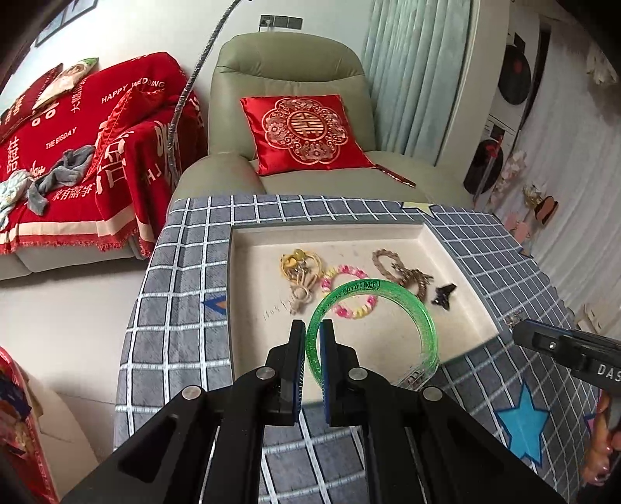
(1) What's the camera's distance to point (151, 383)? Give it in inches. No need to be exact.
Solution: Roughly 6 in
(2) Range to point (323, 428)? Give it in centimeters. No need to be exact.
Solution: Roughly 16 cm
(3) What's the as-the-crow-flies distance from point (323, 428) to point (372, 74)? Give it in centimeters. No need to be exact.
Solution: Roughly 155 cm
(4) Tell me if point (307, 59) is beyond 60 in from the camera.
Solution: No
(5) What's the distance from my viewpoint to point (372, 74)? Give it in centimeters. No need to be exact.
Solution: Roughly 103 cm
